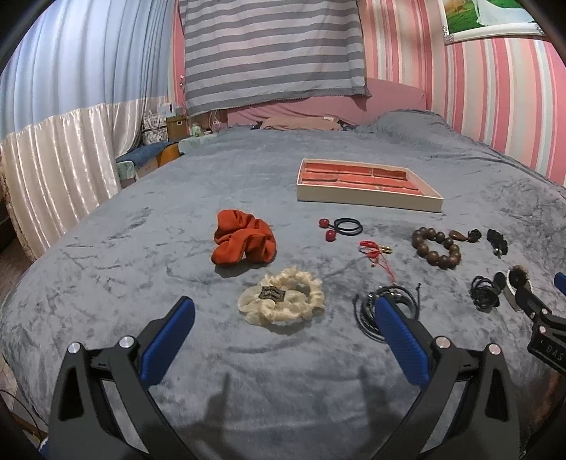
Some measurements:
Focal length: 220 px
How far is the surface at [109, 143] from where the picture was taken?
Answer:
1.12 m.
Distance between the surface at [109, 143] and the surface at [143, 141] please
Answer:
0.63 m.
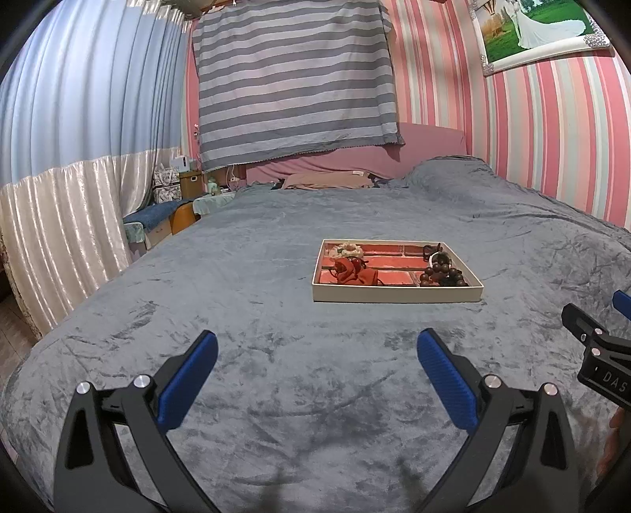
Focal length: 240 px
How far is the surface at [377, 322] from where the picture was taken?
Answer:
0.37 m.
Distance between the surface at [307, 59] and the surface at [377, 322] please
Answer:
2.11 m.
